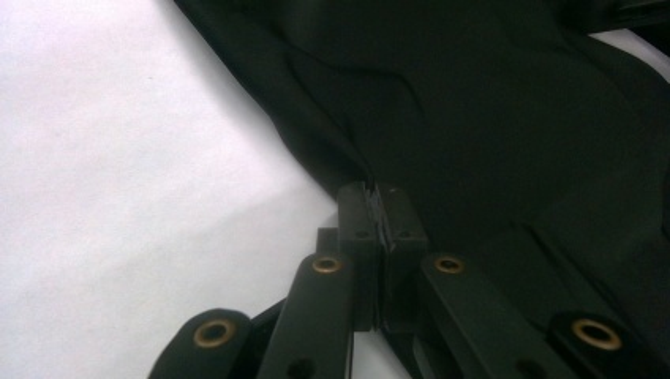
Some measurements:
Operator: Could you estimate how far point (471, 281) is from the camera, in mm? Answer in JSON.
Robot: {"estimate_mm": 65}
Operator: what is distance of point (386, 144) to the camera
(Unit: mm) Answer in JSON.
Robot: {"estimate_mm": 122}
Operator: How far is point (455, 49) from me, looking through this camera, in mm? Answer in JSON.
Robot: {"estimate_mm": 166}
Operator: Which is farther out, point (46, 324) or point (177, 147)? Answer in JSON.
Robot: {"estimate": "point (177, 147)"}
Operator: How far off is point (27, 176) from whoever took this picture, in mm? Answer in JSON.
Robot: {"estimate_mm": 99}
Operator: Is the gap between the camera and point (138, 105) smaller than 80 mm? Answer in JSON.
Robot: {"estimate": false}
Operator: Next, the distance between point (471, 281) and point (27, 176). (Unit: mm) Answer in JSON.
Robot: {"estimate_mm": 123}
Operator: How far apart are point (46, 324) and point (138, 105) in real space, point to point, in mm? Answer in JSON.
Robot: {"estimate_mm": 70}
